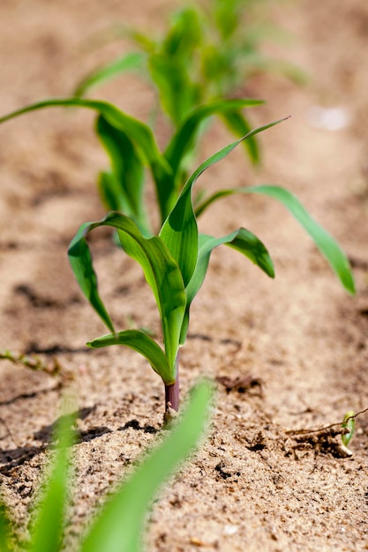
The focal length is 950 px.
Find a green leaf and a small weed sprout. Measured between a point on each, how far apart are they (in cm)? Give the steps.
Green leaf: pixel (186, 218), depth ≈ 40.7 cm
Small weed sprout: pixel (348, 426), depth ≈ 43.4 cm
Difference across the image ≈ 11.9 cm
Depth difference = 43.4 − 40.7 = 2.7 cm
Straight-line distance = √(difference across the image² + depth difference²) = √(11.9² + 2.7²) = 12.2 cm
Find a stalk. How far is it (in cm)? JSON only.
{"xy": [172, 392], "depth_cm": 41.3}
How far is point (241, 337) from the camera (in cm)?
53.8
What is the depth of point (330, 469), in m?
0.420
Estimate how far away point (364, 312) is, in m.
0.567
